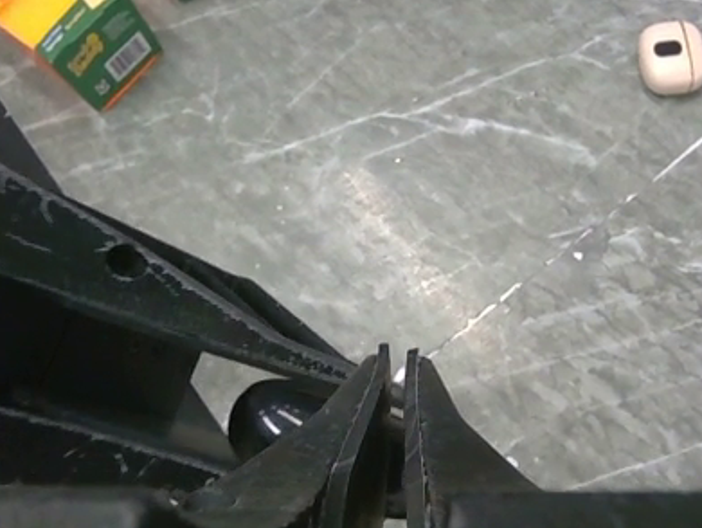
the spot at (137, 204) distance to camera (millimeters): 530
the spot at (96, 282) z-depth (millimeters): 165
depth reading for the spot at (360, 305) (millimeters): 478
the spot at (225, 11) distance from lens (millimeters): 572
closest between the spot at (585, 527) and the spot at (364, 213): spot at (585, 527)
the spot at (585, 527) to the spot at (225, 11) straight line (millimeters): 589
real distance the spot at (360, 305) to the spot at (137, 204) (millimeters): 183
